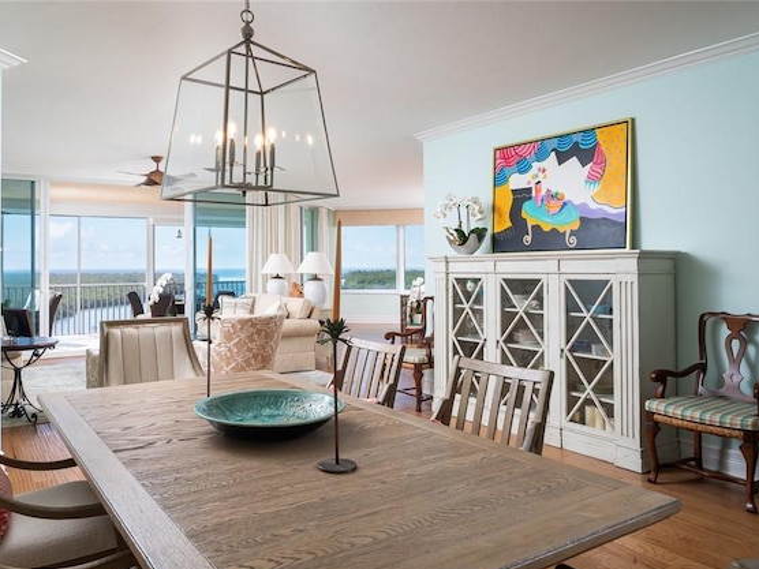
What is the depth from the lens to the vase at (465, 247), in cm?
451.6
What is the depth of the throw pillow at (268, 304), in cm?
714.8
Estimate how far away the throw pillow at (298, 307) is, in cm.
657.4
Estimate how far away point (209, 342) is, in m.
1.836
